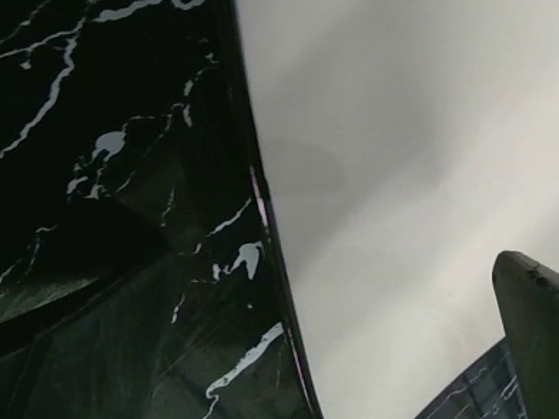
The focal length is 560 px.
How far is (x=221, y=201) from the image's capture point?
0.520 feet

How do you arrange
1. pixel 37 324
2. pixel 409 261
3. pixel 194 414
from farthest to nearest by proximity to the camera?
pixel 194 414 > pixel 409 261 > pixel 37 324

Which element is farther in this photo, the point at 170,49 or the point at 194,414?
the point at 194,414

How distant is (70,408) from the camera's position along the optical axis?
93 millimetres

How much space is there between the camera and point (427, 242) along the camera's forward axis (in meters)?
0.174

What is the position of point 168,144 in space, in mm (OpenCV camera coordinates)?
(-27, -16, 142)

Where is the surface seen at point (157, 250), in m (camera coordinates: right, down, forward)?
(-0.029, 0.010, 0.140)

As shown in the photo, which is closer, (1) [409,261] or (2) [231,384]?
(1) [409,261]

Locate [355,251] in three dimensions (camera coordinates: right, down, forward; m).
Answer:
(0.022, 0.012, 0.160)

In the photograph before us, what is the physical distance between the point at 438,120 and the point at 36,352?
112mm

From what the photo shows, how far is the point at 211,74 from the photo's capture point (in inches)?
5.44

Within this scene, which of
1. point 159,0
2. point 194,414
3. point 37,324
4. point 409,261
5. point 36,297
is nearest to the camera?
point 37,324

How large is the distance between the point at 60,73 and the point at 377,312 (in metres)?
0.112

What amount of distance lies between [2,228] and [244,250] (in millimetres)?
65

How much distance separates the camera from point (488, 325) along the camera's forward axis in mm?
216

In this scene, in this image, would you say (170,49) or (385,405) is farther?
(385,405)

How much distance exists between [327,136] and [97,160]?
0.181ft

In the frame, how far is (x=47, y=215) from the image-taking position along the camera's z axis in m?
0.137

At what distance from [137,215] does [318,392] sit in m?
0.077

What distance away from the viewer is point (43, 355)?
84 mm

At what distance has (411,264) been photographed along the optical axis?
0.174m

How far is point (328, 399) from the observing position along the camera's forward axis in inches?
6.91

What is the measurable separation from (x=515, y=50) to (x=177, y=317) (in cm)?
12.5
